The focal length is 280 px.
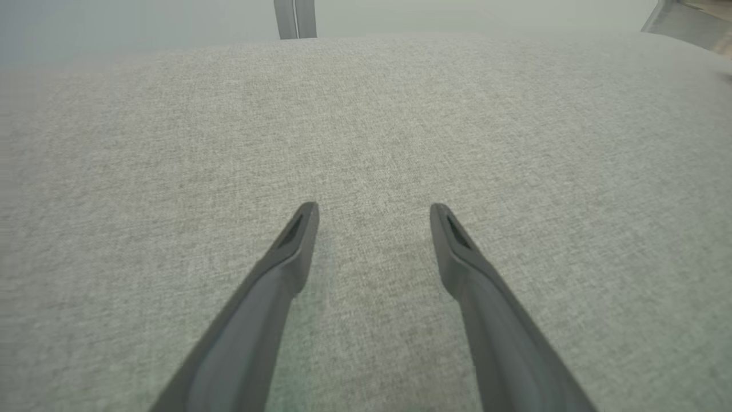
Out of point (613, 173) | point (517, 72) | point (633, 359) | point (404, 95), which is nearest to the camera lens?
point (633, 359)

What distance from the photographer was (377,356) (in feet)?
0.28

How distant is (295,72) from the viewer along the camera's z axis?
0.21 meters

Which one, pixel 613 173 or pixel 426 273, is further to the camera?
pixel 613 173

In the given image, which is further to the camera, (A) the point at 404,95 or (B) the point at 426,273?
(A) the point at 404,95

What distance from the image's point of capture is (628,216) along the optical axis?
12.9 cm

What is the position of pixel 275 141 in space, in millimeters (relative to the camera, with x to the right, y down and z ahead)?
(-49, -28, 149)

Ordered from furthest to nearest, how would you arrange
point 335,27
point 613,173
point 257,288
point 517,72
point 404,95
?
point 335,27 > point 517,72 > point 404,95 > point 613,173 > point 257,288

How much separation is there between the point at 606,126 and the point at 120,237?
0.27 m

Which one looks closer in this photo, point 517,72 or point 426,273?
point 426,273

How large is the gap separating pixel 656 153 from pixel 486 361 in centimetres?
19.3

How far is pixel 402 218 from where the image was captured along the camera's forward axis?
4.72 inches

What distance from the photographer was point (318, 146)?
148 millimetres

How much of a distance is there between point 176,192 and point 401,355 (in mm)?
114

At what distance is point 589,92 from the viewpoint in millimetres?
211

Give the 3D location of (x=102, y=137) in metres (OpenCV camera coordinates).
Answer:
(-0.145, -0.031, 0.147)

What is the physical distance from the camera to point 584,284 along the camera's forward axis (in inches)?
4.17

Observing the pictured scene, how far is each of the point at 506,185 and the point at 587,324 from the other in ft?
0.21

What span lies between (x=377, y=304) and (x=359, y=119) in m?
0.11

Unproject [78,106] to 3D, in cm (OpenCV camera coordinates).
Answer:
(-18.4, -5.5, 16.8)

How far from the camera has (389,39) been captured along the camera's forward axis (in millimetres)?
281

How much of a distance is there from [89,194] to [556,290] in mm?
200

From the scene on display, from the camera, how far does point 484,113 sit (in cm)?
17.8
